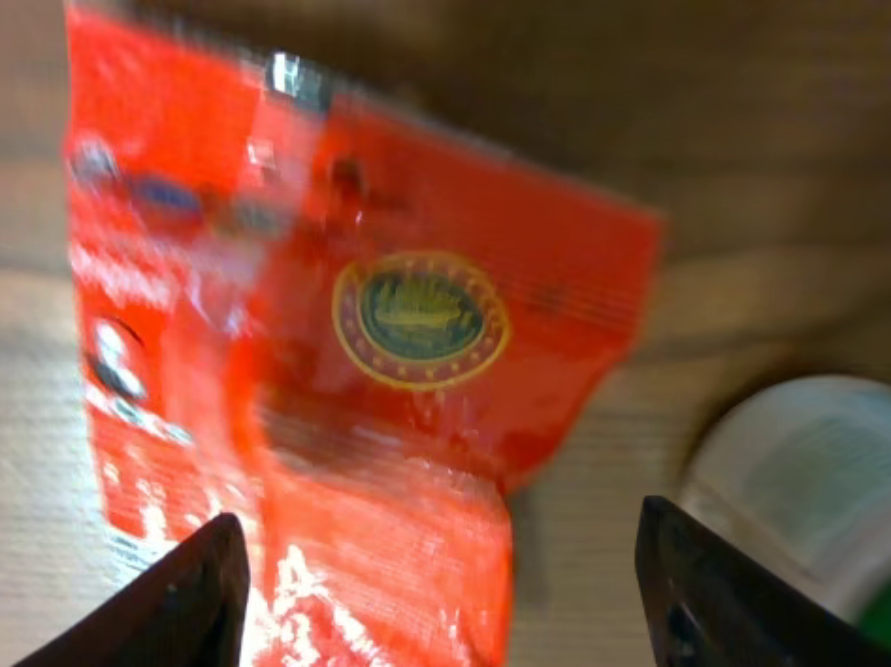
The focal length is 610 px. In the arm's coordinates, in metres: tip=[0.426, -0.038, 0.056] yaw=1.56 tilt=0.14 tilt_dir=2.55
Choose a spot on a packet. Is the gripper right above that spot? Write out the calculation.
Packet: pixel (360, 291)
Spot straight below the gripper: (410, 396)
Error right in the image ≈ -0.010 m
Error up in the image ≈ 0.035 m
Image right, in the arm's axes = (cos(yaw), sin(yaw)) = (cos(1.56), sin(1.56)) = (0.011, 1.000)
Image up, in the arm's axes = (-sin(yaw), cos(yaw)) = (-1.000, 0.011)
Move = error right × image right + error up × image up = -0.010 × (0.011, 1.000) + 0.035 × (-1.000, 0.011) = (-0.035, -0.010) m
Goal = tip + move = (0.426, -0.038) + (-0.035, -0.010) = (0.391, -0.048) m
Length of the move = √((-0.035)² + (-0.010)²) = 0.036 m
Lined up (within 0.02 m)? 0.036 ≥ 0.02, so no
